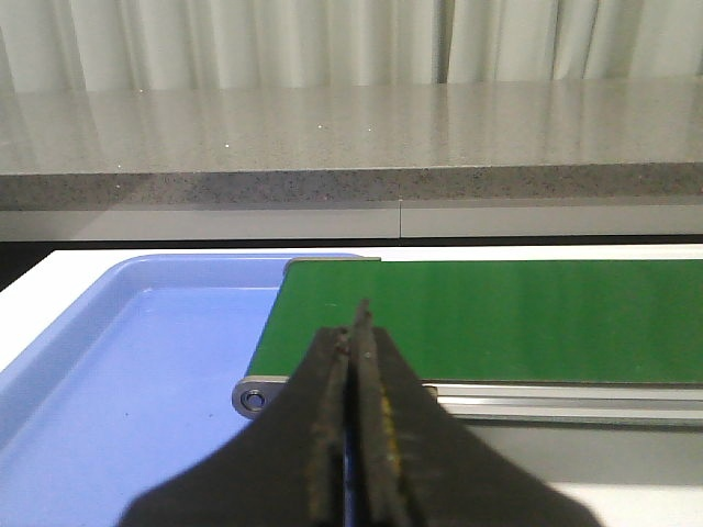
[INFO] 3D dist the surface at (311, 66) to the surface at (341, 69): 0.065 m
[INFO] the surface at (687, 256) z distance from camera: 0.567 m
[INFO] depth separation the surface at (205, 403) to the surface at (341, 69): 0.770 m
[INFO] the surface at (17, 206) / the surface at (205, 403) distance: 0.404 m
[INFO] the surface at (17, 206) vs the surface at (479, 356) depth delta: 0.309 m
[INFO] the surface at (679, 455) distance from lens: 0.328 m
